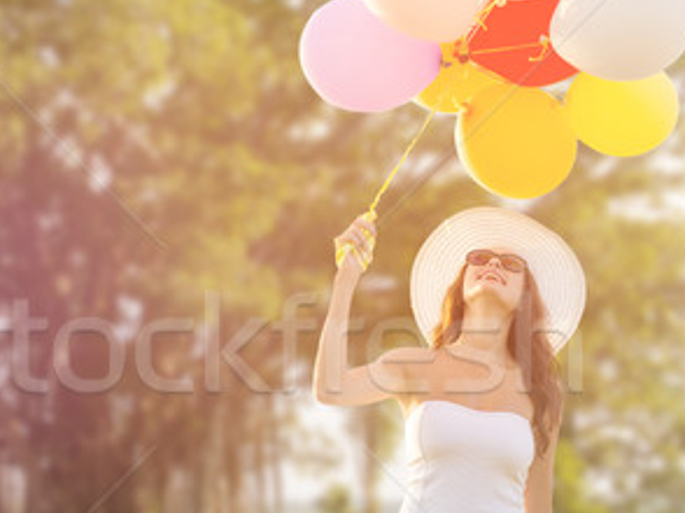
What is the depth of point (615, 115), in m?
3.15
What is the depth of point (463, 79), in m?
3.13
